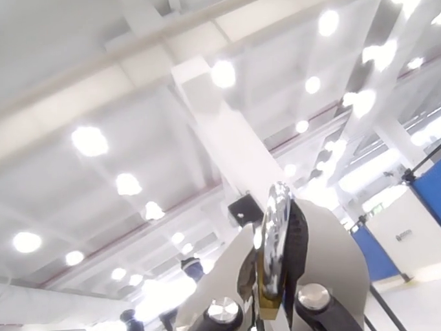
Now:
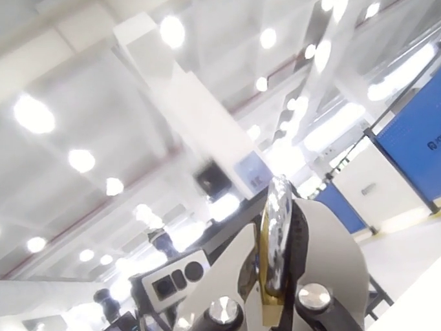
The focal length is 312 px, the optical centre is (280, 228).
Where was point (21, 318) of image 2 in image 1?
[49, 328]
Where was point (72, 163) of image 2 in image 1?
[118, 186]
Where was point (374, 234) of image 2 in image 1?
[406, 281]
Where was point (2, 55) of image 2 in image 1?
[69, 84]
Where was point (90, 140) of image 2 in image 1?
[137, 167]
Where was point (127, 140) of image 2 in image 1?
[170, 169]
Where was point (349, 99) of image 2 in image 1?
[388, 145]
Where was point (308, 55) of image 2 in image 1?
[346, 103]
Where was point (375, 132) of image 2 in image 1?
[413, 178]
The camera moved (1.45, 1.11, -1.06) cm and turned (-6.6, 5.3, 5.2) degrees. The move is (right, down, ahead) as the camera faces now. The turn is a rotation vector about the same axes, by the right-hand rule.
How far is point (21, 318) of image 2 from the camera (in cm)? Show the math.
In image 1: (49, 328)
Lens distortion: too large to triangulate
Estimated depth ≈ 517.9 cm
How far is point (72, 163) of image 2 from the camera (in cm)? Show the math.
In image 1: (118, 186)
Lens distortion: too large to triangulate
Estimated depth ≈ 400.3 cm
